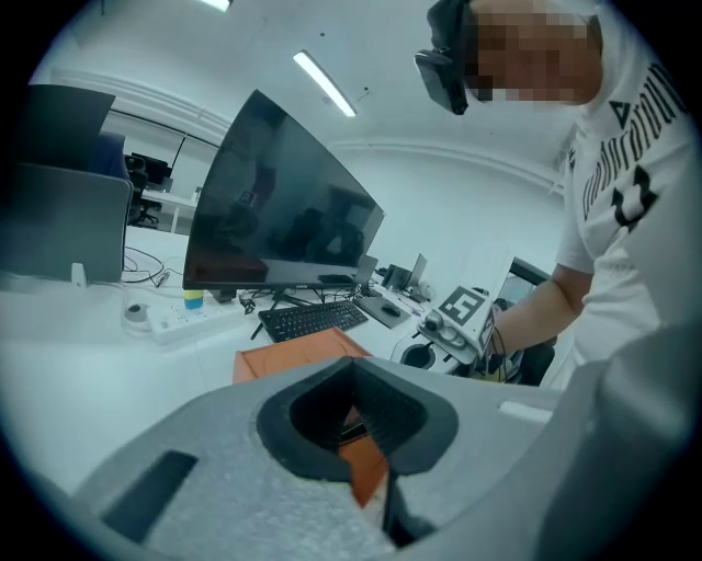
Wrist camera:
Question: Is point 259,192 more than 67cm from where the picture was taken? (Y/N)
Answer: N

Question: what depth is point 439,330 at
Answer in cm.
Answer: 22.0cm

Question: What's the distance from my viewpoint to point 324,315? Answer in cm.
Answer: 55.4cm

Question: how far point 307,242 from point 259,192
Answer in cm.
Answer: 19.0cm

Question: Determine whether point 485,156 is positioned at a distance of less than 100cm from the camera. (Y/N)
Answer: N

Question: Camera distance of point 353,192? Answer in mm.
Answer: 479mm

